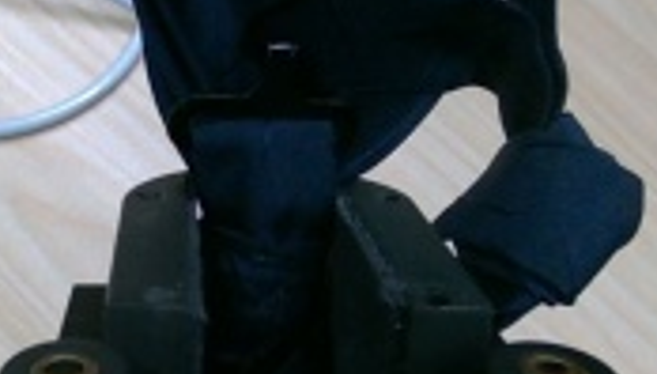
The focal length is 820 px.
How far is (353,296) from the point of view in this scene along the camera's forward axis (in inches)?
3.54

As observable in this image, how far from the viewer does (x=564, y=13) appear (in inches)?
14.43

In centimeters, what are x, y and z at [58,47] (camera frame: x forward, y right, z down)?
(27.4, -9.3, -4.9)

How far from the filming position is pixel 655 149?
1.170ft

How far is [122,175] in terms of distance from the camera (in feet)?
0.872

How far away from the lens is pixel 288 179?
0.321ft

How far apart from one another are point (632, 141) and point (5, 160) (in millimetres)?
246

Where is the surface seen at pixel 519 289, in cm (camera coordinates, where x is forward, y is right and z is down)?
(10.1, 2.2, 1.2)

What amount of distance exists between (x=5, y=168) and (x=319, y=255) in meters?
0.182

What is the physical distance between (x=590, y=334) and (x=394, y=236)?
9.53 inches

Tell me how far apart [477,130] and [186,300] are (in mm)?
263

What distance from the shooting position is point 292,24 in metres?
0.112

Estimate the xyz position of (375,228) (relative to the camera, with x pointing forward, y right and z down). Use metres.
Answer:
(0.093, 0.005, 0.005)

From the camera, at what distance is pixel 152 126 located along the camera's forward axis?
276 mm

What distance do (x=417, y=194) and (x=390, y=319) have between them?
23.1 centimetres

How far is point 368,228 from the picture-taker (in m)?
0.093

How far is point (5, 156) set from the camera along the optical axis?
0.253m
